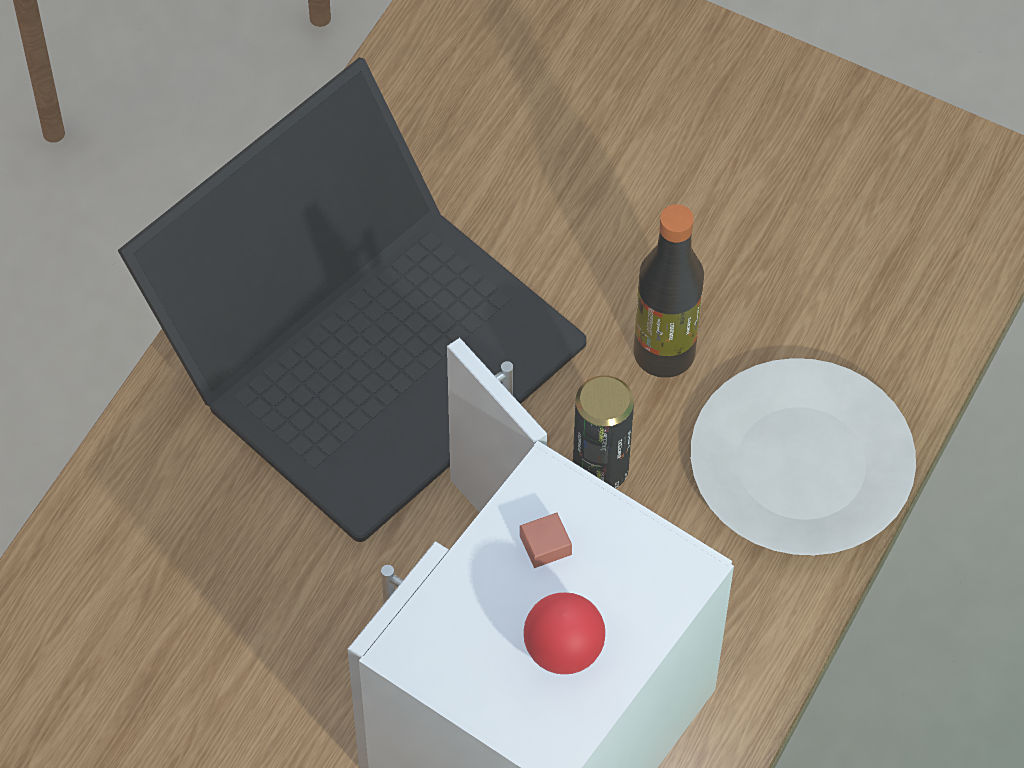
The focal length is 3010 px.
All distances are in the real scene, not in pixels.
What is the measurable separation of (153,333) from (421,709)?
130.7cm

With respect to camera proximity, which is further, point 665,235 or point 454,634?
point 665,235

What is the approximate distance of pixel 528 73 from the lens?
3.068 metres

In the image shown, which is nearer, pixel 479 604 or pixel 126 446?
pixel 479 604

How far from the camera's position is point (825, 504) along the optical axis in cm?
281.2

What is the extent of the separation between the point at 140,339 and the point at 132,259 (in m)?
0.912

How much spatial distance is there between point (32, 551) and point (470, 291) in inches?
19.32

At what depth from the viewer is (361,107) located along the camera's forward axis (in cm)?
287.4

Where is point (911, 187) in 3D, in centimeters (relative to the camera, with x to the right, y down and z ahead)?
(39.9, -19.6, 299.9)

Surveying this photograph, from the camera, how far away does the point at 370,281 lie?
115.17 inches

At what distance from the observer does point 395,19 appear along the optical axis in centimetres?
310.2

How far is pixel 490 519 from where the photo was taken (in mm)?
2528

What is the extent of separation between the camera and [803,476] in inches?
111.30

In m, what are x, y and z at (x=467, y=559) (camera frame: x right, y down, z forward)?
(-0.037, 0.146, 2.509)

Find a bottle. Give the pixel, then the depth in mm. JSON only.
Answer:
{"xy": [669, 298], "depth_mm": 2765}

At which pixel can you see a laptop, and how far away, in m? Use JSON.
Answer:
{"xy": [337, 304], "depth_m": 2.912}

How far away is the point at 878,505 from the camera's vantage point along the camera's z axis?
110.29 inches

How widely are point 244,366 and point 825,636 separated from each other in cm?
60.7

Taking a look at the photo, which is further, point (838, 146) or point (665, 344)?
point (838, 146)
